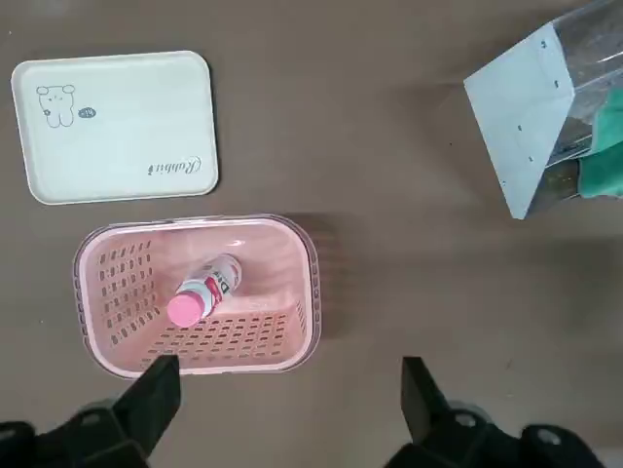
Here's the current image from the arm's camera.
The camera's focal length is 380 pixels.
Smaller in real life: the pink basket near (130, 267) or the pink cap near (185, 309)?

the pink cap

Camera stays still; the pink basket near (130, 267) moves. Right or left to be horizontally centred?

right

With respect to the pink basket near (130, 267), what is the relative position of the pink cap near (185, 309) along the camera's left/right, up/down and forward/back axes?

right 123 millimetres, down 39 millimetres and back 123 millimetres

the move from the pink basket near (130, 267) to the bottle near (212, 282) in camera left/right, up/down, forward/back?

right 140 millimetres, down 13 millimetres and back 70 millimetres

